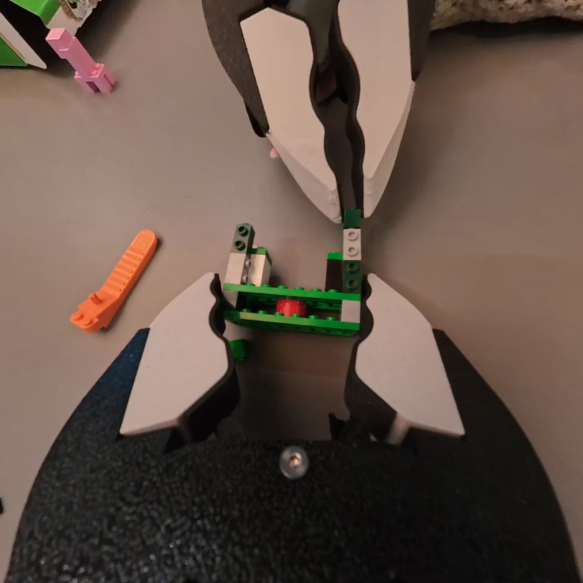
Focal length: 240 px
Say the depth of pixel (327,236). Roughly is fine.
It's roughly 0.16 m from the lens.
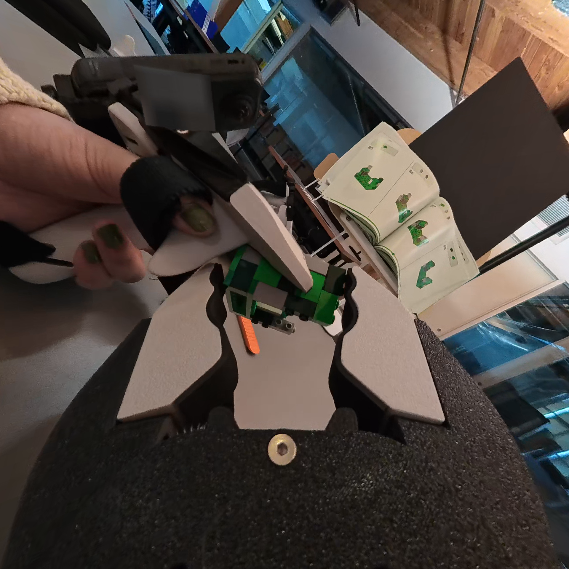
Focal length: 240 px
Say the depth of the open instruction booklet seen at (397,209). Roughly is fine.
It's roughly 0.45 m from the lens.
